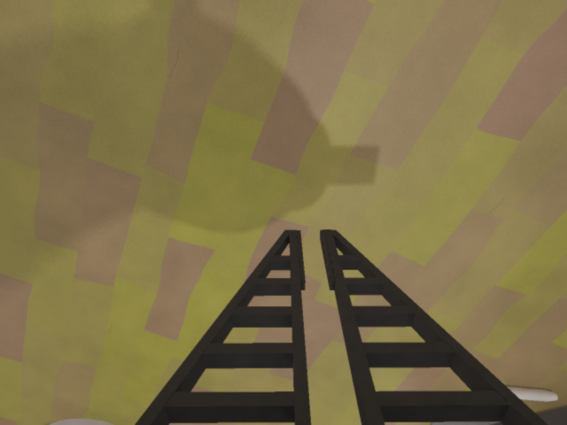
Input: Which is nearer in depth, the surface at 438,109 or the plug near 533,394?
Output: the surface at 438,109
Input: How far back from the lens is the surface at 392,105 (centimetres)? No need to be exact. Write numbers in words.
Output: fourteen centimetres
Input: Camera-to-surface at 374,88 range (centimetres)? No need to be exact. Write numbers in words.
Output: fourteen centimetres
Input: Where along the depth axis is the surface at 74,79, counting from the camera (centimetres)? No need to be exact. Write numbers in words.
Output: thirteen centimetres
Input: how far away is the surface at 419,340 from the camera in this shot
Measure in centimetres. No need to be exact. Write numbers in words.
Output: twenty-one centimetres
